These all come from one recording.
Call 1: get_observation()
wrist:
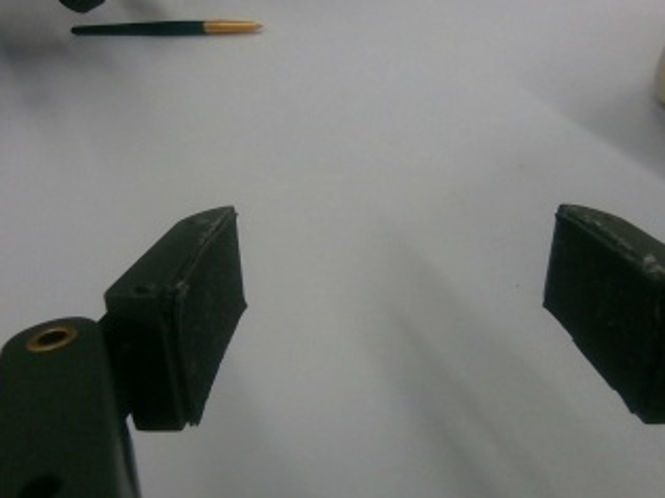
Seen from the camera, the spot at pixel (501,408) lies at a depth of 15cm.
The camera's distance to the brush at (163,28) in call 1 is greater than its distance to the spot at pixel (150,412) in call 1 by 24cm.
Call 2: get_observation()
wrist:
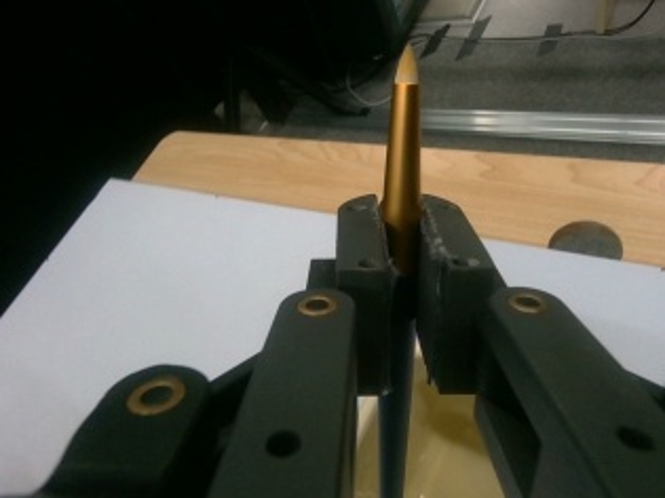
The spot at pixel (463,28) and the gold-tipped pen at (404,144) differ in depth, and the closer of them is the gold-tipped pen at (404,144).
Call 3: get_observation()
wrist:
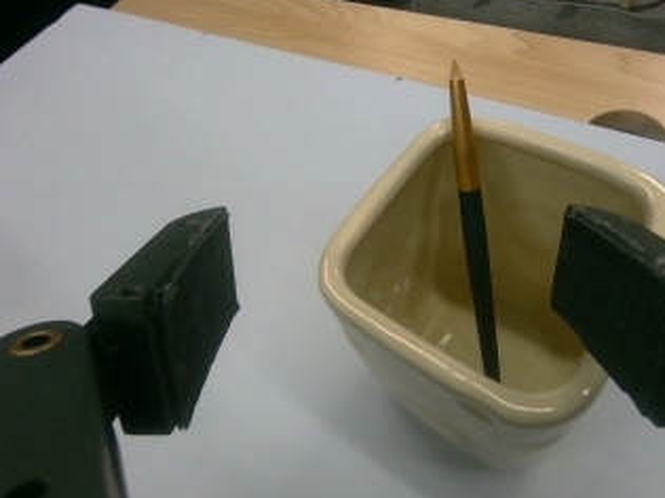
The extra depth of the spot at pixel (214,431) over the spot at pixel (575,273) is 14cm.
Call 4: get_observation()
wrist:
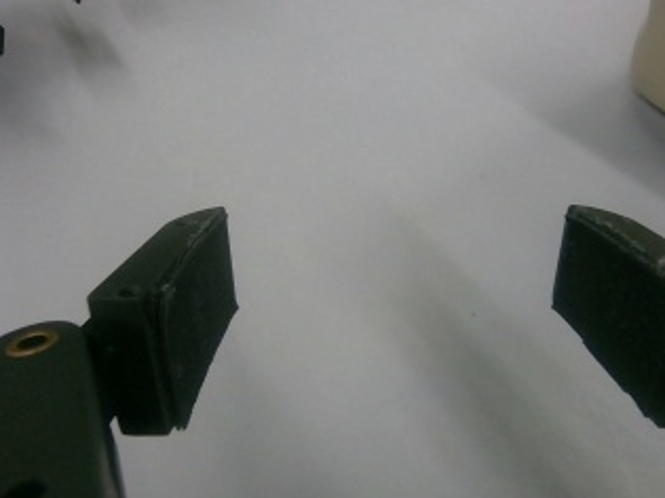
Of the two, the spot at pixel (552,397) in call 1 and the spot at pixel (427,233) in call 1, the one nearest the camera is the spot at pixel (552,397) in call 1.
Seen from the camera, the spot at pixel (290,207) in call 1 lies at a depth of 21cm.
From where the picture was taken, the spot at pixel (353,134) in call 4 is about 22cm away.
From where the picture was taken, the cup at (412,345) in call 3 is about 11cm away.
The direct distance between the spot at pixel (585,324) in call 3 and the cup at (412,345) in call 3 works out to 4cm.
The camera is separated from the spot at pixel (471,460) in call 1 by 14cm.
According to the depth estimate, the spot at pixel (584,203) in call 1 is 18cm from the camera.
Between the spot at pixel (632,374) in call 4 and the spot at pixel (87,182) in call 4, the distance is 26cm.
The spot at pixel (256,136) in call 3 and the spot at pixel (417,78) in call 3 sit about 13cm from each other.
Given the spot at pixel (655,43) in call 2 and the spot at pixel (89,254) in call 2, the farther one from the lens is the spot at pixel (655,43) in call 2.
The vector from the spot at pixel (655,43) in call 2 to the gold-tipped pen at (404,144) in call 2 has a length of 153cm.
